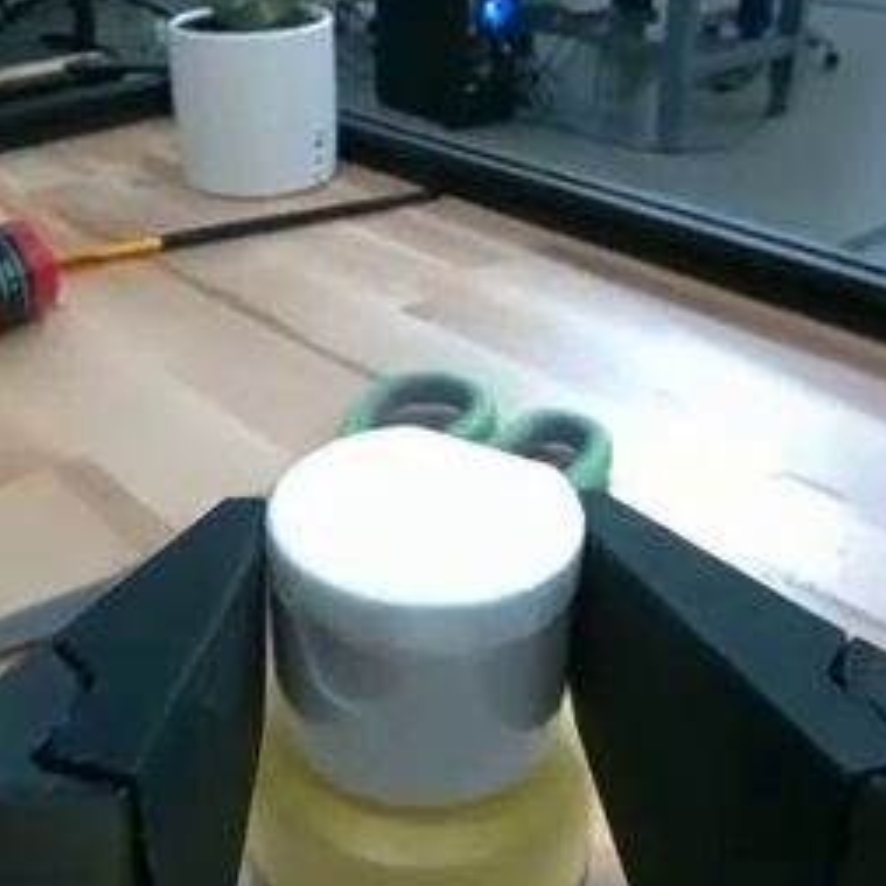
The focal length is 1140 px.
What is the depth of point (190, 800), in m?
0.072
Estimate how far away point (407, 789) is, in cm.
9.3
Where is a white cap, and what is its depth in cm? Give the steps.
Location: (421, 523)
Opposite edges: (425, 432), (425, 803)
Size in the image = 803 − 432 = 371 px
Actual size ≈ 3.3 cm
Distance = focal length × actual size / size in the image = 1140 × 3.3 / 371 = 10.1 cm
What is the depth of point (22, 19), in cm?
496.2
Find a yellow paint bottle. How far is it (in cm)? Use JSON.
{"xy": [421, 786], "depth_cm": 9.3}
